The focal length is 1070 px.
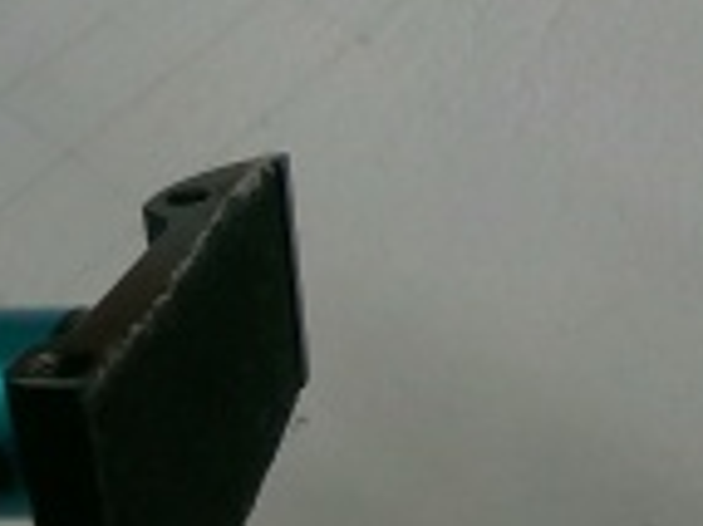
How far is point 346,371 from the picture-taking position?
6.14 inches

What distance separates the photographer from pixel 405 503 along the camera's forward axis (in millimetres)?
144

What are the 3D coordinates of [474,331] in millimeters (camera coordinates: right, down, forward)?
(18, 10, 156)

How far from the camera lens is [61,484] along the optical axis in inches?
2.81

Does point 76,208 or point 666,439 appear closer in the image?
point 666,439

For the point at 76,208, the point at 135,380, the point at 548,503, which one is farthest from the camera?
the point at 76,208

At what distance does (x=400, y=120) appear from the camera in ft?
0.59

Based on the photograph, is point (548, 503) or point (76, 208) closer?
point (548, 503)

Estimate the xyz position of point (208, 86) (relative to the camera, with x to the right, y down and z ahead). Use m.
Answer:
(-0.023, -0.031, 0.189)

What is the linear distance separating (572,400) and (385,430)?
26 mm

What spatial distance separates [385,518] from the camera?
14.3 centimetres

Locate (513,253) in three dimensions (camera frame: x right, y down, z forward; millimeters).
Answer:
(25, -2, 162)

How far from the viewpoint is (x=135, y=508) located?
75 mm

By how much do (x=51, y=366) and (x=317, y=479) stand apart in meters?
0.08

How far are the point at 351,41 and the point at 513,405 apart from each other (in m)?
0.08

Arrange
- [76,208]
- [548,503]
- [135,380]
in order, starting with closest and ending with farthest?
1. [135,380]
2. [548,503]
3. [76,208]

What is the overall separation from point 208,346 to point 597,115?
0.11m

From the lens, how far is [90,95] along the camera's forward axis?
191 millimetres

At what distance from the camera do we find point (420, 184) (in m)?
0.17

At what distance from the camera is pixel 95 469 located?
7.0 cm

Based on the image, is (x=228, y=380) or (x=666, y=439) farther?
(x=666, y=439)

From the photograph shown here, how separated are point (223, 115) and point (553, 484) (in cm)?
8.4

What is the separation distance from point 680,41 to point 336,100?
0.201 feet
